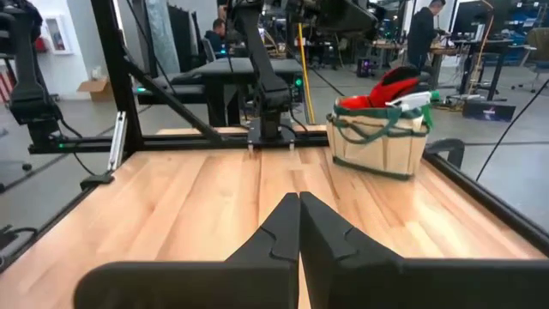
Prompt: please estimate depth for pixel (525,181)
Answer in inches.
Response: 88.2 inches

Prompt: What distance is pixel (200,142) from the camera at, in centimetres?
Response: 74.4 centimetres

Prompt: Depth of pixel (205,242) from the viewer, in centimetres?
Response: 40.7 centimetres

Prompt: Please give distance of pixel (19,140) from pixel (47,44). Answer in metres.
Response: 2.519 metres

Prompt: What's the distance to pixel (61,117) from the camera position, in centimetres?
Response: 75.3 centimetres

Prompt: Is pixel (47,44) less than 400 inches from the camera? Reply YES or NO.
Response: YES

